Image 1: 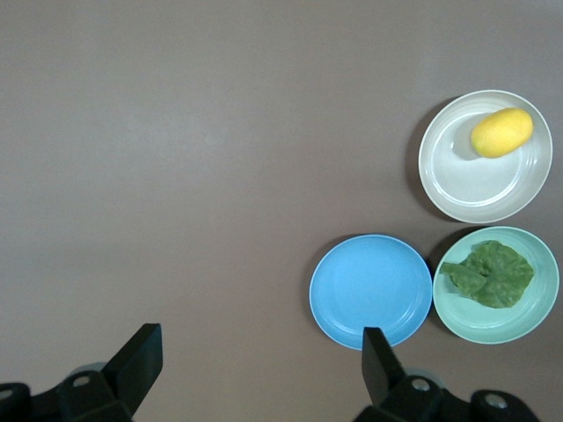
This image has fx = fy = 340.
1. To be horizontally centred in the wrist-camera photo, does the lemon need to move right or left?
left
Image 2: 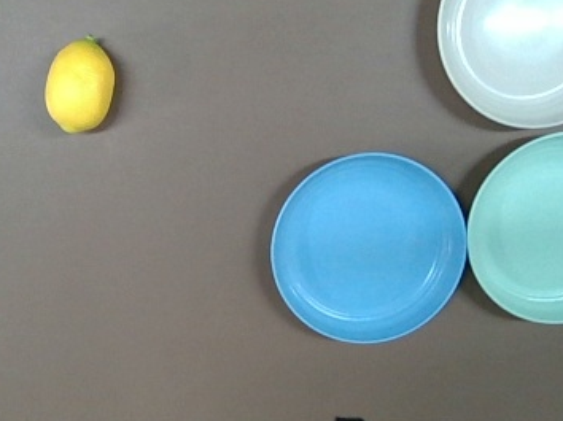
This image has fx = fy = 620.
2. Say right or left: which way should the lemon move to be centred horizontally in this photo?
right
